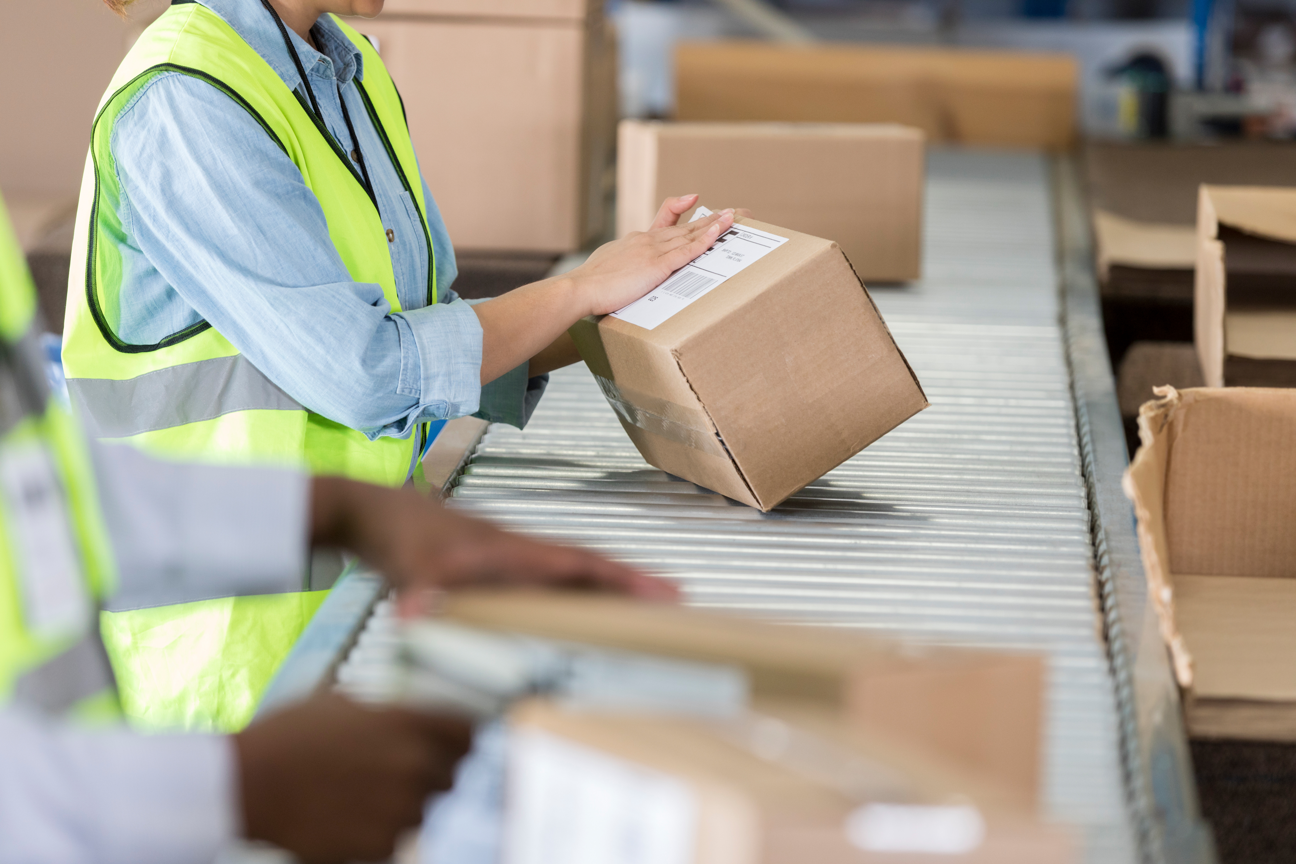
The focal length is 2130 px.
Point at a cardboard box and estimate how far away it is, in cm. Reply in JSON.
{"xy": [815, 670], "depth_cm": 110.2}
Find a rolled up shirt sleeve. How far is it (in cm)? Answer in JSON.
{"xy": [275, 268], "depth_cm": 162.0}
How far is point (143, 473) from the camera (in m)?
1.291
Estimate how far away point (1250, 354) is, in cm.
212.2
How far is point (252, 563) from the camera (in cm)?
129.9
